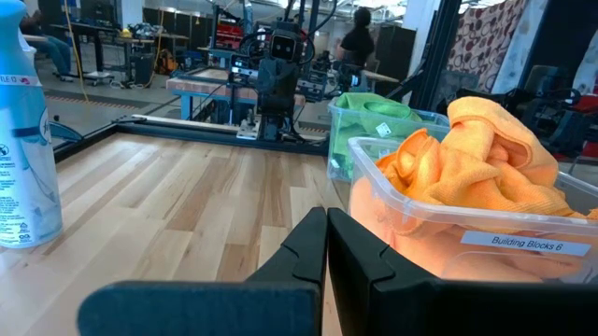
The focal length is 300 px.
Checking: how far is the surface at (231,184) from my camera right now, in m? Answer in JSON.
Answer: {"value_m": 0.543}
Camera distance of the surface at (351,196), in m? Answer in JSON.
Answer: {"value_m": 0.361}
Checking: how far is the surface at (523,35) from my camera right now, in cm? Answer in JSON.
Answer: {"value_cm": 240.7}
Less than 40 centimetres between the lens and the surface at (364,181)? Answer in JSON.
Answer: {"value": true}
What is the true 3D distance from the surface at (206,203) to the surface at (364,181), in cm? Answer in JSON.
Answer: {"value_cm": 26.8}
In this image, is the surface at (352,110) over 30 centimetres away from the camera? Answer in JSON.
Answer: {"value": true}
